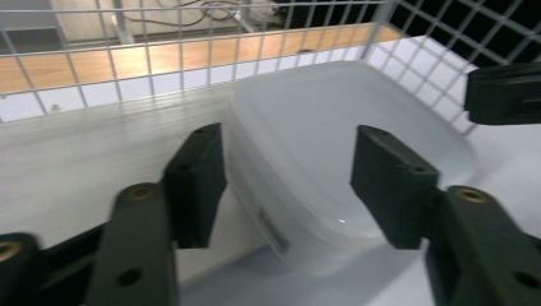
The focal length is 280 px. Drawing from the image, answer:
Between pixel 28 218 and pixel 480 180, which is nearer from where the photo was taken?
pixel 28 218

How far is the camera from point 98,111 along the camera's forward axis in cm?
20.9

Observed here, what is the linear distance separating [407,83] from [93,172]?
0.368 meters

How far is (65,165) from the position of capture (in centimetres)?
17.3

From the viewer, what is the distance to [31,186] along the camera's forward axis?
0.526 feet

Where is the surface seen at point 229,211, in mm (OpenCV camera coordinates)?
(-26, 37, 175)

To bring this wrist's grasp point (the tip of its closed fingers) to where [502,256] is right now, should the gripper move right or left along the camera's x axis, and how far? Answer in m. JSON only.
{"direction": "right", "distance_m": 0.033}

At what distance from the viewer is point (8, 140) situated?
0.177m

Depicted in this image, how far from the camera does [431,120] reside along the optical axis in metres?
0.181

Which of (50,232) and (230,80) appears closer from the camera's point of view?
(50,232)

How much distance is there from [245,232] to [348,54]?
0.306 metres

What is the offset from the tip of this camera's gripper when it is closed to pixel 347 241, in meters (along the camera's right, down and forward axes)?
(0.023, 0.035, 0.005)

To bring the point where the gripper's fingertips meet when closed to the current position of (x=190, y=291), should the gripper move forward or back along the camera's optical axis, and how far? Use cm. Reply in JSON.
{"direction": "forward", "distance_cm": 4.3}

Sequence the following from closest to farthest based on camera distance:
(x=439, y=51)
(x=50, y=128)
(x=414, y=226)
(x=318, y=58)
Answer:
(x=414, y=226), (x=50, y=128), (x=318, y=58), (x=439, y=51)

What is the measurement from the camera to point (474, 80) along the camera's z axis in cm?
15.2

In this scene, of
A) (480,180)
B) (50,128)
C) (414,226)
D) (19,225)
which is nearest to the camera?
(414,226)

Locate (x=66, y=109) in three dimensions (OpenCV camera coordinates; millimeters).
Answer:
(-161, -35, 217)

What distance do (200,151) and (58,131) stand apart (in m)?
0.165

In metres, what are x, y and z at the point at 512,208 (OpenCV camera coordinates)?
(0.220, 0.050, 0.250)

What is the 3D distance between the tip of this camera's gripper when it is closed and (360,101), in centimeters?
9.2

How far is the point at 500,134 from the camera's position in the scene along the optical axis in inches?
13.03

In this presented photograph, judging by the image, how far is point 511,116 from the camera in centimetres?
14.3

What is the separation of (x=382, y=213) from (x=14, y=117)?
250 millimetres

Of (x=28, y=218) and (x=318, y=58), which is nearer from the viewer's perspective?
(x=28, y=218)

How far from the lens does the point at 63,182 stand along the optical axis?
16.6 cm

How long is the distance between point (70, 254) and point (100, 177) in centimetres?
12.6

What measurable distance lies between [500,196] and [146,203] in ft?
1.023
